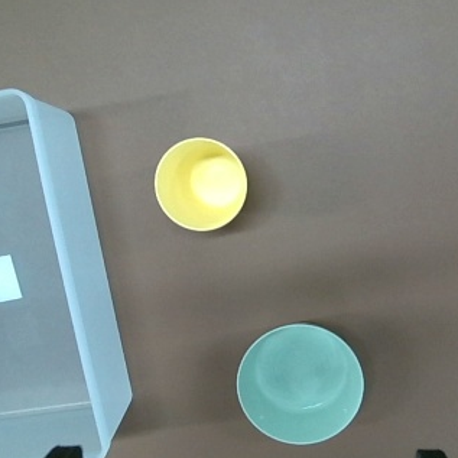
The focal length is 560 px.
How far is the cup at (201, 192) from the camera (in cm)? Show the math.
Physical span ≈ 8.3 cm
Edge pixels: (201, 137), (201, 230)
Apparent span = 230 - 137 = 93 px
Distance from the camera = focal length · physical span / apparent span = 560 · 8.3 / 93 = 50.0 cm
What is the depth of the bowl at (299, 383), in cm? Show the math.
Physical span ≈ 12.1 cm
Edge pixels: (236, 384), (364, 384)
Apparent span = 364 - 236 = 128 px
Distance from the camera = focal length · physical span / apparent span = 560 · 12.1 / 128 = 52.9 cm
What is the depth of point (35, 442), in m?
0.510
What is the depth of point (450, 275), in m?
0.537
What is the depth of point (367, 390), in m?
0.560
